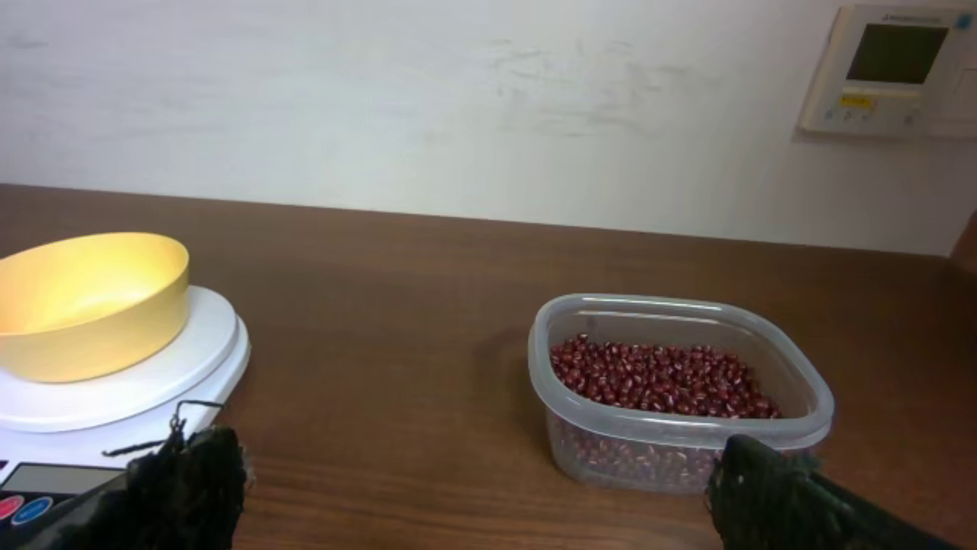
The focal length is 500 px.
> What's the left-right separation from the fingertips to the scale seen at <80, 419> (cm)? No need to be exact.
Laterally, the scale seen at <80, 419> lies away from the gripper tips by 22 cm to the left.
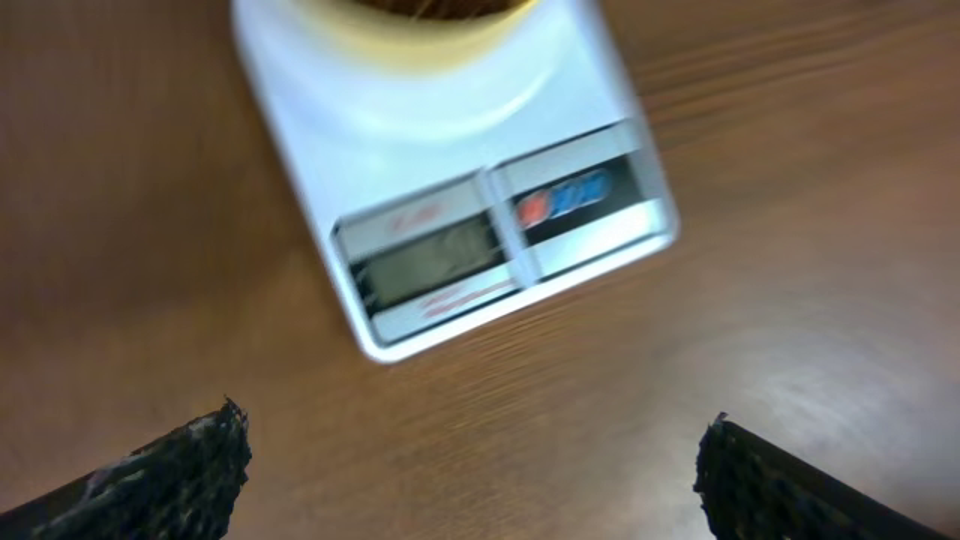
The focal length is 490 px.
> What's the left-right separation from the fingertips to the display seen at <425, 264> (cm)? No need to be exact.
Laterally, the display seen at <425, 264> lies away from the gripper tips by 2 cm to the left.
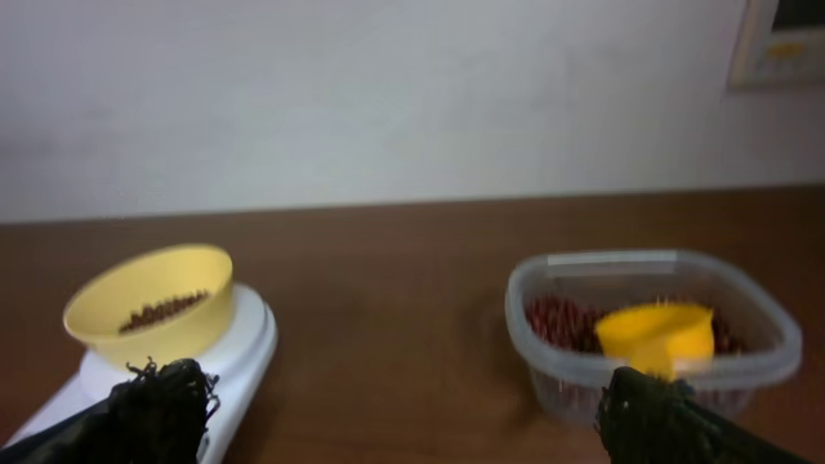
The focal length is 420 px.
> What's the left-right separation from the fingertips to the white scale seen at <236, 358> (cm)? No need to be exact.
Laterally, the white scale seen at <236, 358> lies away from the gripper tips by 13 cm to the left.
